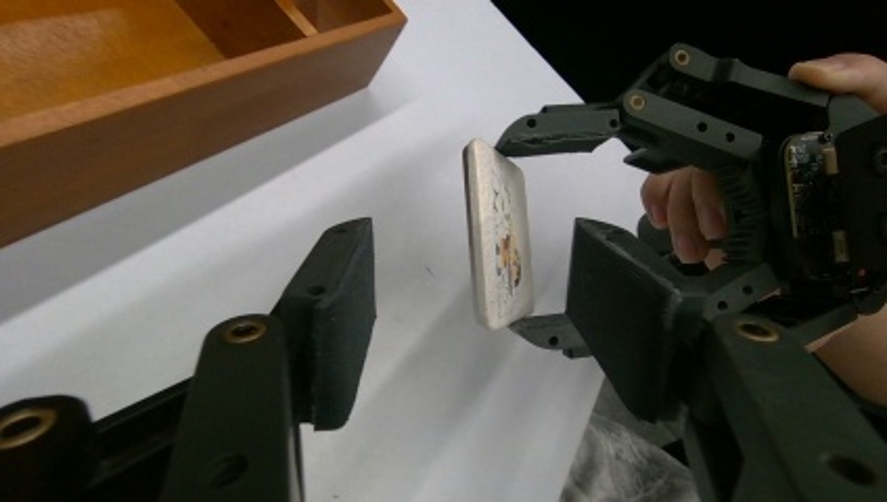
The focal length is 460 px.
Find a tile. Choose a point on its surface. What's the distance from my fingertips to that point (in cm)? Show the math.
Where the fingertips would meet: at (482, 281), depth ≈ 11.4 cm
Tile: at (498, 235), depth ≈ 14.4 cm
Forward = object depth − fingertip depth = 14.4 − 11.4 = 3.0 cm
Right of the fingertips ≈ 0.8 cm
Down from the fingertips ≈ -1.3 cm
Total distance = √(forward² + right² + down²) = √(3.0² + 0.8² + (-1.3)²) = 3.4 cm
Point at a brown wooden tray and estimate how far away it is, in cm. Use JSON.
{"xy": [157, 137], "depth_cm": 15.7}
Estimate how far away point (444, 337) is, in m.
0.223
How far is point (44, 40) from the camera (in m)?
0.178
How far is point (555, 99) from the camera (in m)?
0.404
